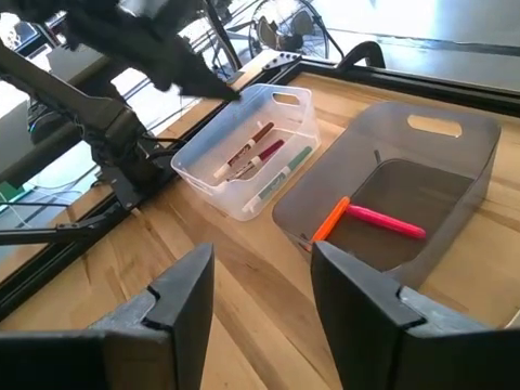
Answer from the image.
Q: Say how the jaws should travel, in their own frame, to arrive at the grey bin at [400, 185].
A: 183 millimeters to the right, then 78 millimeters down, then 292 millimeters forward.
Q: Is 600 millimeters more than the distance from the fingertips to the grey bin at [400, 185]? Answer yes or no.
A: Yes.
